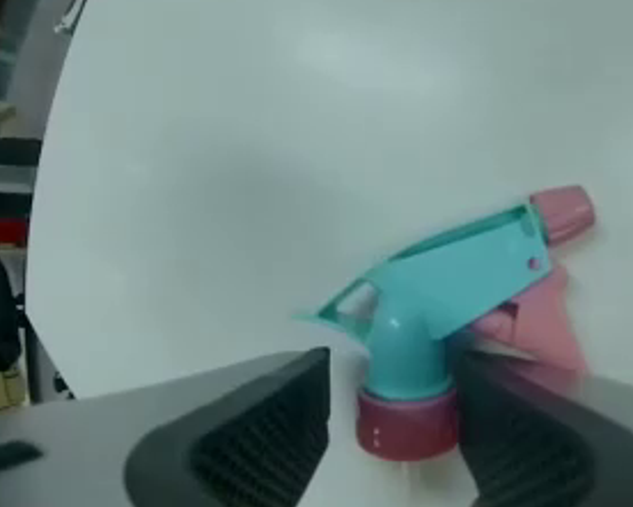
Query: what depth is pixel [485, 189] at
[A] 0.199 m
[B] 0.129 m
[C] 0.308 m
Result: B
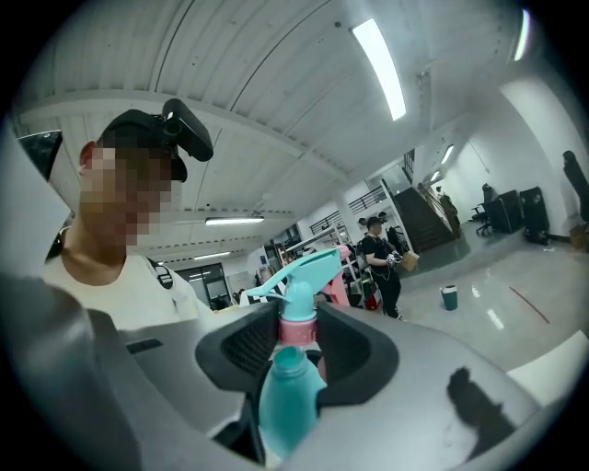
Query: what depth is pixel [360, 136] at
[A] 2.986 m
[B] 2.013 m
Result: B
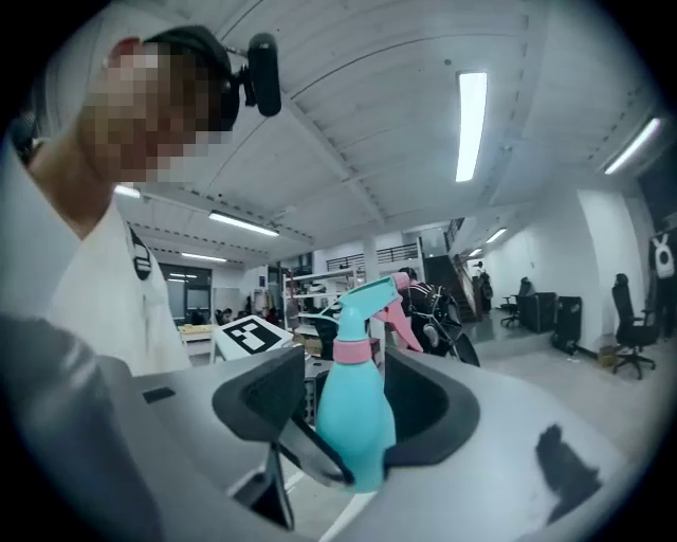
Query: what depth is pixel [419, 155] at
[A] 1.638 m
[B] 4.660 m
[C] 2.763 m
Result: A
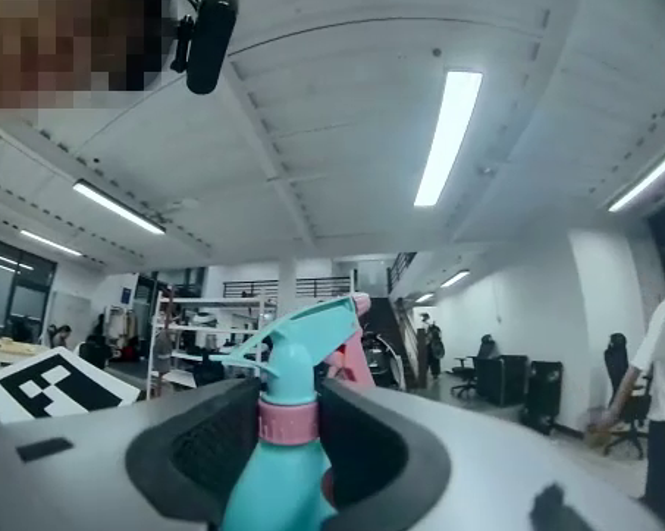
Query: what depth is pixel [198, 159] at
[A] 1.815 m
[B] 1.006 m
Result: A
